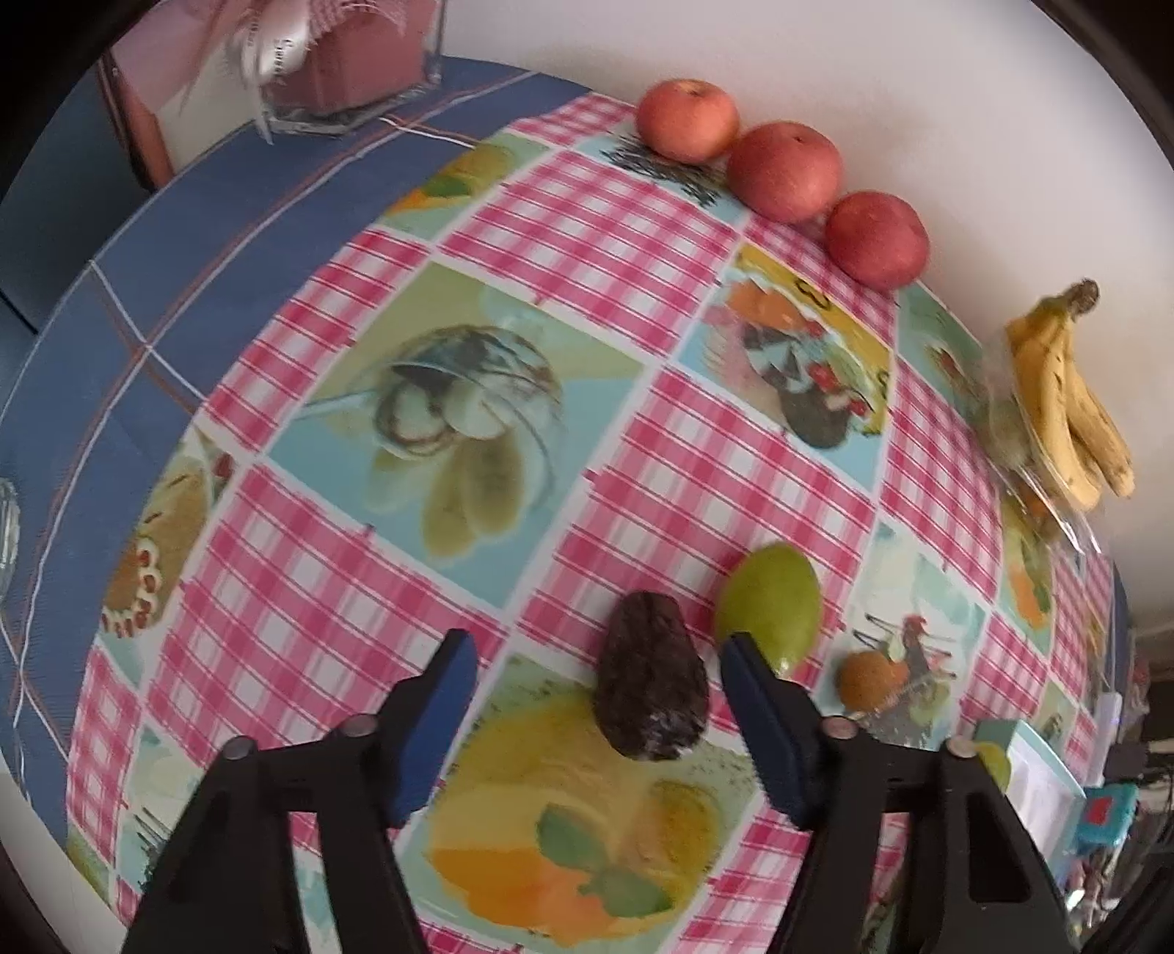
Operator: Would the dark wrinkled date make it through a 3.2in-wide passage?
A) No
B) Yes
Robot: B
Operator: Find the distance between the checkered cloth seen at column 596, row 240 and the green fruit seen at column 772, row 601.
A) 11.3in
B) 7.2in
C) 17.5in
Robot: B
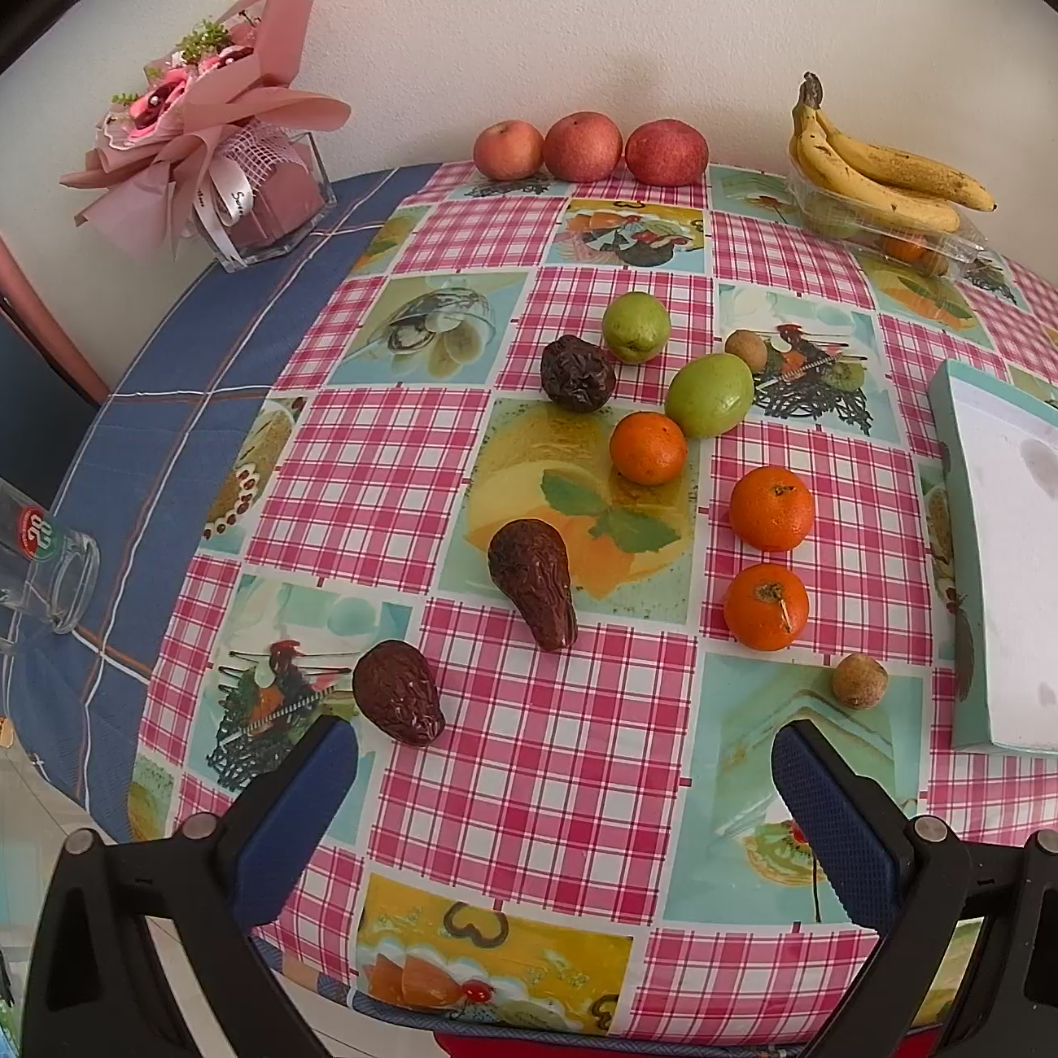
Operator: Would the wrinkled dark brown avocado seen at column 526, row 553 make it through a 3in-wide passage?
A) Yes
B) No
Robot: A
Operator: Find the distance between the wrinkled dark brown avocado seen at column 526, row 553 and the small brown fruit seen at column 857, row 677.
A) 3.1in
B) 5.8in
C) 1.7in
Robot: B
